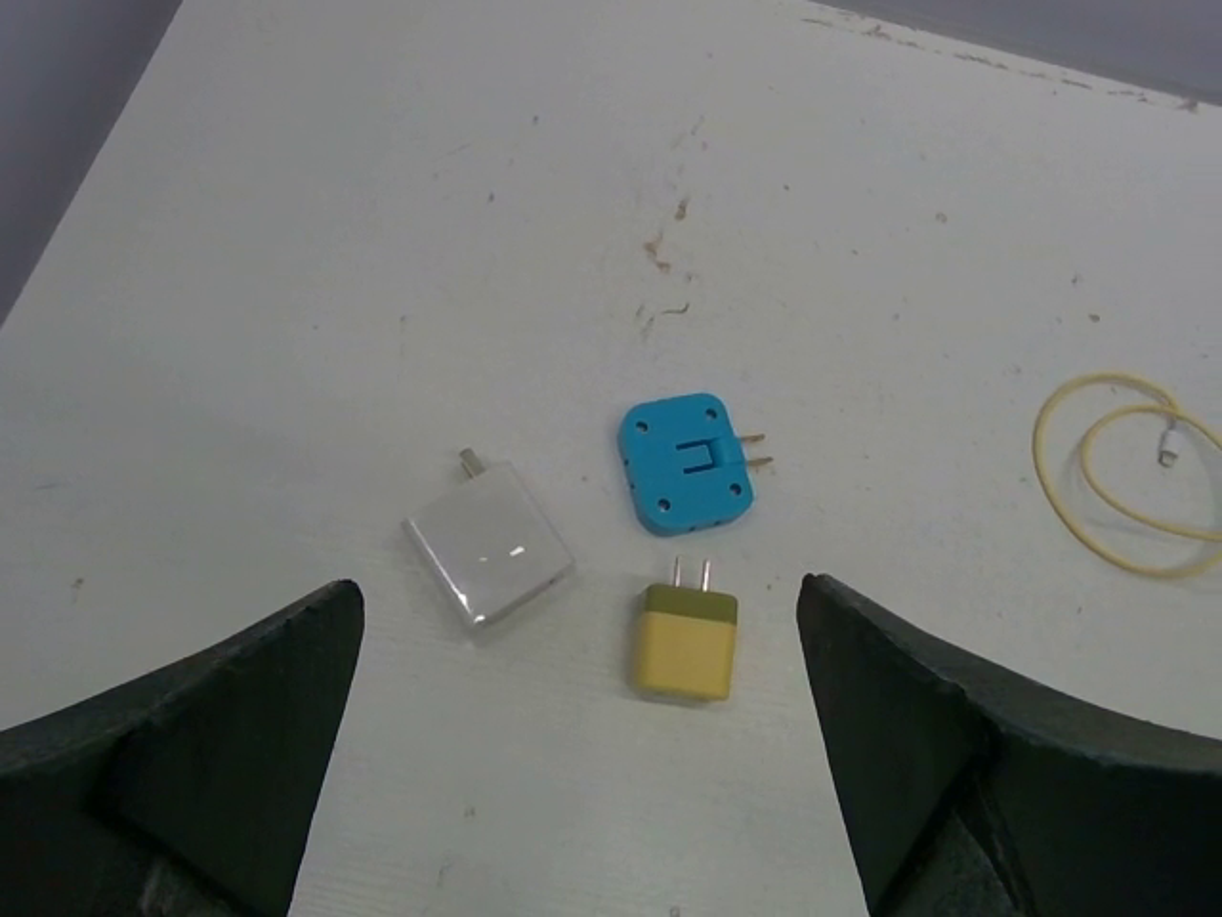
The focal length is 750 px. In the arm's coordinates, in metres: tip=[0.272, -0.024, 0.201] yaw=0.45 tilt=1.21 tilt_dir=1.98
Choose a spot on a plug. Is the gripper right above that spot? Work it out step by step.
Plug: pixel (684, 625)
Going straight down, the gripper lands at: (547, 677)
Offset right in the image: about 0.056 m
Offset up in the image: about 0.020 m
Image right, in the arm's axes = (cos(yaw), sin(yaw)) = (cos(0.45), sin(0.45)) = (0.900, 0.435)
Image up, in the arm's axes = (-sin(yaw), cos(yaw)) = (-0.435, 0.900)
Move = offset right * image right + offset up * image up = 0.056 * (0.900, 0.435) + 0.020 * (-0.435, 0.900) = (0.042, 0.042) m
Goal = tip + move = (0.272, -0.024) + (0.042, 0.042) = (0.314, 0.018) m
Distance to move = sqrt(0.042^2 + 0.042^2) = 0.059 m
Lined up (within 0.02 m)? 0.059 >= 0.02, so no
